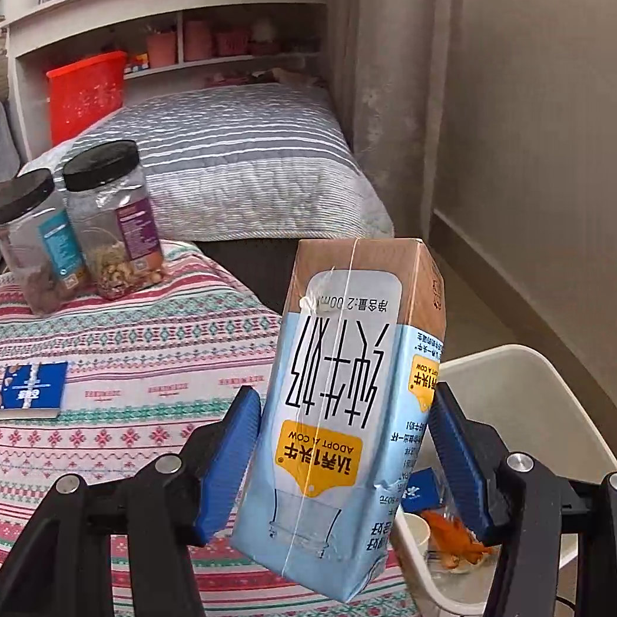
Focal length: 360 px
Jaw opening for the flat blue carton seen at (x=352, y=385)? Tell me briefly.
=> Roughly 5.0 centimeters.
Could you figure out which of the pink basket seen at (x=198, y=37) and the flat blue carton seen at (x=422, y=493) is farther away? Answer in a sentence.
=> My answer is the pink basket.
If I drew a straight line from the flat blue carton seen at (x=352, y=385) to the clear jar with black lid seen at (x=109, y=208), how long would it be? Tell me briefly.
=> Best guess: 34.4 centimeters.
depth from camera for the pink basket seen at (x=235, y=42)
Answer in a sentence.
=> The camera is 94.2 centimeters from the pink basket seen at (x=235, y=42).
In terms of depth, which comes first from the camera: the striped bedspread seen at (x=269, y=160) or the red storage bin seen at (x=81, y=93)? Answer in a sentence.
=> I'd say the striped bedspread.
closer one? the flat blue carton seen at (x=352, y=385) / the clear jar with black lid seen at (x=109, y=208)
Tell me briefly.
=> The flat blue carton, I think.
